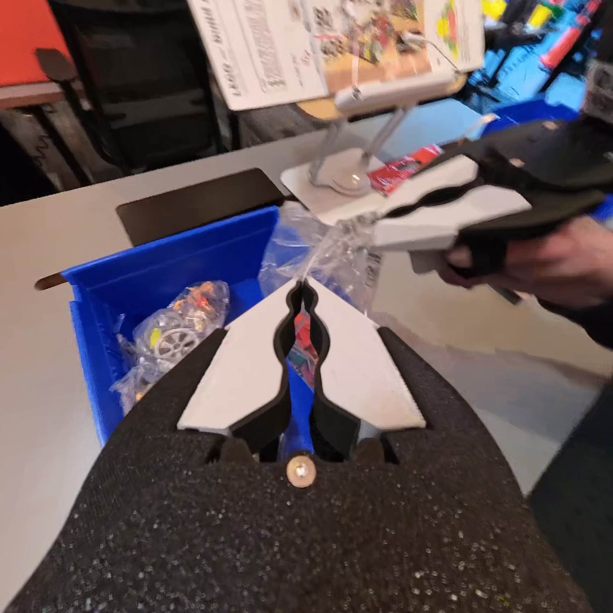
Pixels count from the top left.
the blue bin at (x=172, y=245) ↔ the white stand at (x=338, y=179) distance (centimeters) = 35.0
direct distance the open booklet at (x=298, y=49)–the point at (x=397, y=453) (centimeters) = 37.6
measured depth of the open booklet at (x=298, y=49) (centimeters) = 27.4
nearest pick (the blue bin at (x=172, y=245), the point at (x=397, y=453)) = point at (x=397, y=453)
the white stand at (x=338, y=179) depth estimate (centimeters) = 48.8
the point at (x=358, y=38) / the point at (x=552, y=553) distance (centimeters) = 56.9
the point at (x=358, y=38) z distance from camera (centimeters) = 30.3
